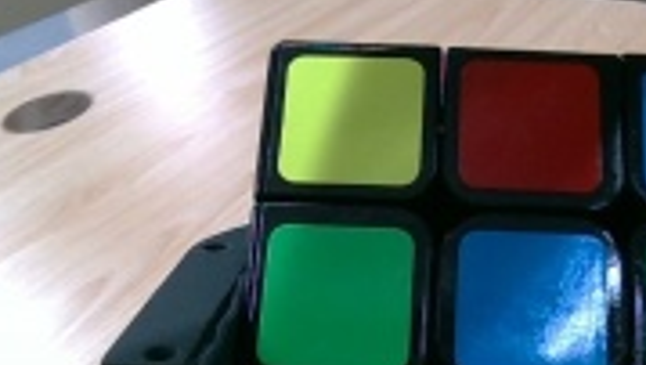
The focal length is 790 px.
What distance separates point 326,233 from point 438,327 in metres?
0.016

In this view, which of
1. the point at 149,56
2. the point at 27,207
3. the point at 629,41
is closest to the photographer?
the point at 27,207

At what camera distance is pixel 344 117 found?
89mm

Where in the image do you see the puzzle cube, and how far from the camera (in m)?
(535, 327), 0.079 m

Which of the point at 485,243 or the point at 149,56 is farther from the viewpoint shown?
the point at 149,56

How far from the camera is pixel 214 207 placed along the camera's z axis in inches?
13.47

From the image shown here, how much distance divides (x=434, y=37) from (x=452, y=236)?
15.23 inches

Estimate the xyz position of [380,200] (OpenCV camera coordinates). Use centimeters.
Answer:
(0.7, 0.2, 8.6)

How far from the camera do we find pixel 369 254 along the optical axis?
0.084 meters

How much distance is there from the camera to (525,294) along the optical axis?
8.0cm

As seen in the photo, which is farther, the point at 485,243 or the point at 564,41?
the point at 564,41

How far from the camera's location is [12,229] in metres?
0.359

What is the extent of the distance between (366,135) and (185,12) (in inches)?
19.78

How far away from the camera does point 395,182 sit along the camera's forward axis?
0.086 m

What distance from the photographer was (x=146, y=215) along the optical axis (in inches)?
13.70

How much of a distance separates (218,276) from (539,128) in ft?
0.129

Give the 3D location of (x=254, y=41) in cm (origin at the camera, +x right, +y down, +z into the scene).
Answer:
(-4.0, -8.5, 50.0)

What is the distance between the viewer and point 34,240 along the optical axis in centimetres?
34.7
